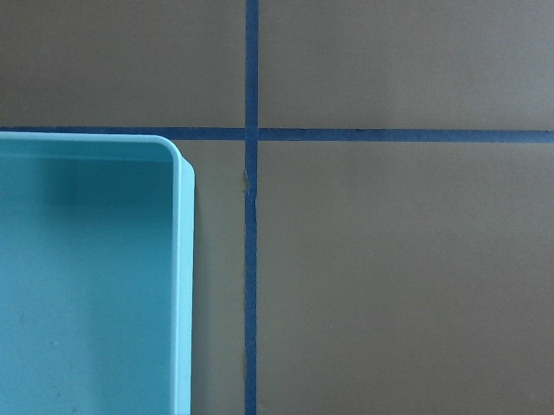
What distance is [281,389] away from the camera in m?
0.341

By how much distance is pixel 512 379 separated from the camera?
34.7 cm

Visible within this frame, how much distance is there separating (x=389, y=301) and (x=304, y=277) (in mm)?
76

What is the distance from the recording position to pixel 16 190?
32.1 cm

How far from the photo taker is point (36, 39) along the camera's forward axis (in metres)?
0.319

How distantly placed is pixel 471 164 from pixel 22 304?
1.272 ft

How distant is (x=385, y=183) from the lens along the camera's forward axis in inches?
13.14

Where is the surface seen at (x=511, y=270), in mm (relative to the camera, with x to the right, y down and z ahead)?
(199, 55, 341)

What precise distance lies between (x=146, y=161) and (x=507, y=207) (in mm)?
303

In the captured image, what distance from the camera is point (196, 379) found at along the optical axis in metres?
0.338

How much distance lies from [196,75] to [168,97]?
2.8 cm

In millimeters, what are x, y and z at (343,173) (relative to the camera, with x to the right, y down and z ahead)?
(54, -27, 332)

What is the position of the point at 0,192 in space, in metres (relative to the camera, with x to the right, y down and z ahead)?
(-0.223, -0.011, 0.320)

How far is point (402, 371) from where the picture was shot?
344mm

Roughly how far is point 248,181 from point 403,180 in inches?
5.08

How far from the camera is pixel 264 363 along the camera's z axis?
0.340 meters

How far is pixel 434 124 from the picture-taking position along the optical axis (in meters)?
0.332

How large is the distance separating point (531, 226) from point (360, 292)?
15.7cm
